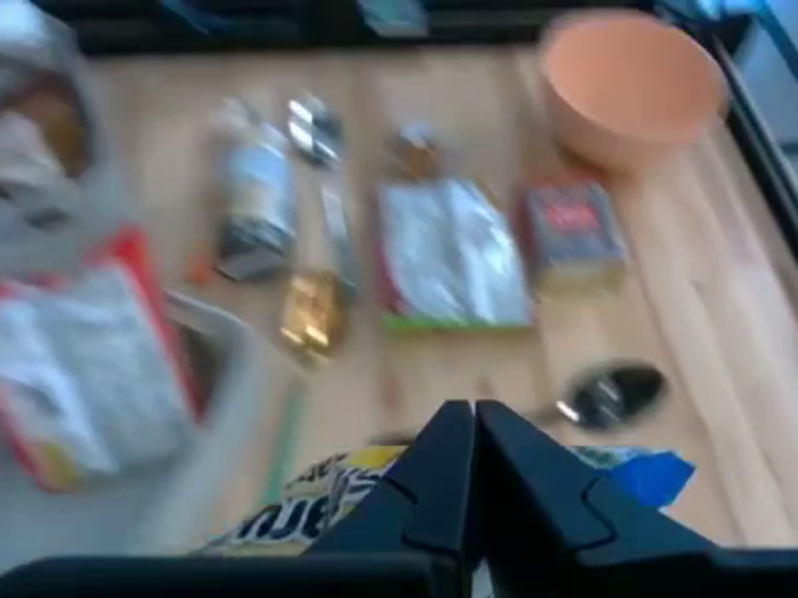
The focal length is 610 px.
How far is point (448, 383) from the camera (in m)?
0.425
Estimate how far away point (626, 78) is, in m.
0.533
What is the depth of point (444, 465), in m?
0.080
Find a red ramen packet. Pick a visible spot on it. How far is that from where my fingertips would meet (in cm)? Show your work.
Where the fingertips would meet: at (485, 434), depth: about 10.9 cm
Red ramen packet: at (65, 342), depth: about 32.3 cm
Ahead = object depth - fingertip depth = 32.3 - 10.9 = 21.4 cm
Right of the fingertips: about -20.4 cm
Down from the fingertips: about -1.3 cm
Distance = sqrt(ahead^2 + right^2 + down^2) = sqrt(21.4^2 + (-20.4)^2 + (-1.3)^2) = 29.6 cm
